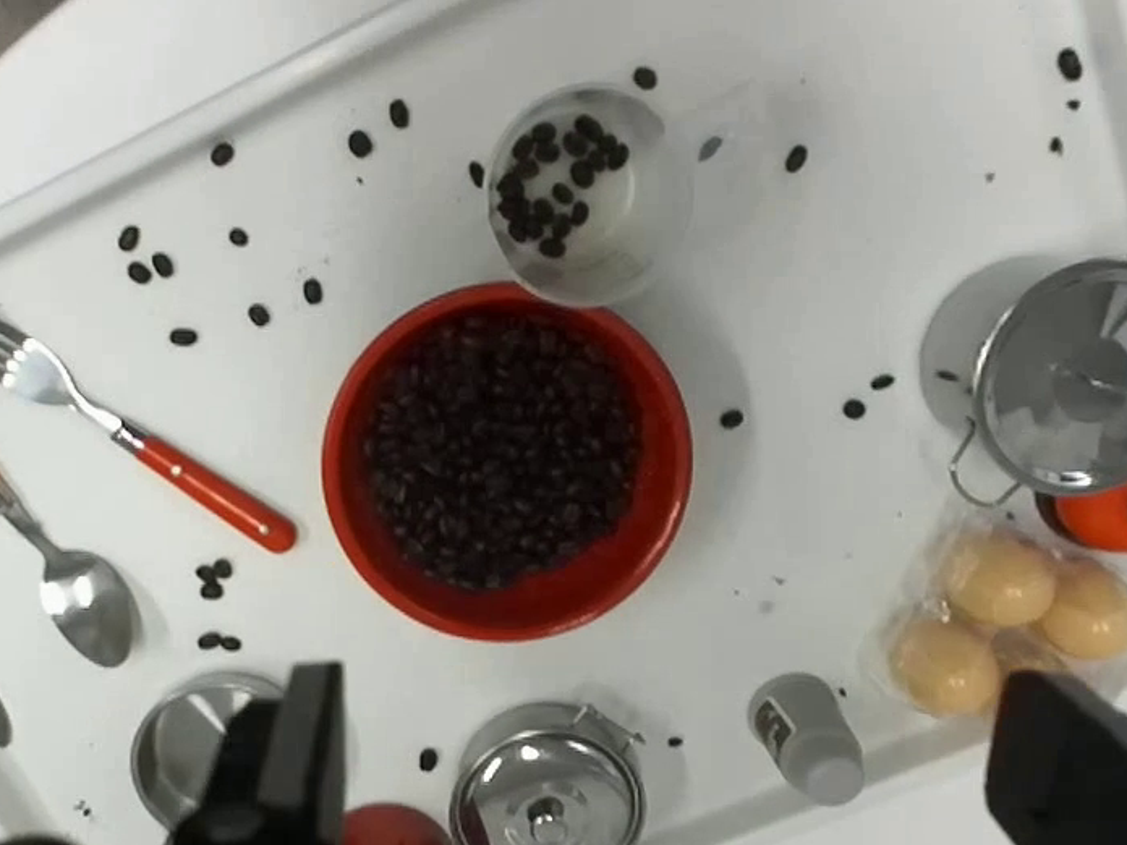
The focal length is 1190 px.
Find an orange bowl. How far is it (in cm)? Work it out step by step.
Position in the image: (593, 588)
Endpoints: (331, 413), (681, 521)
Size in pixels = sqrt((681 - 331)**2 + (521 - 413)**2) = 366 px
Physical size ~ 15.9 cm
Depth = focal length * physical size / size in pixels = 1190 * 15.9 / 366 = 51.7 cm
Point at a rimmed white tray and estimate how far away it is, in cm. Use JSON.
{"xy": [826, 541], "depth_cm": 58.0}
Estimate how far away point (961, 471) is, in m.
0.561
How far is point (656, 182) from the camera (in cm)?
52.3
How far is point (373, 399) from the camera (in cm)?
53.0
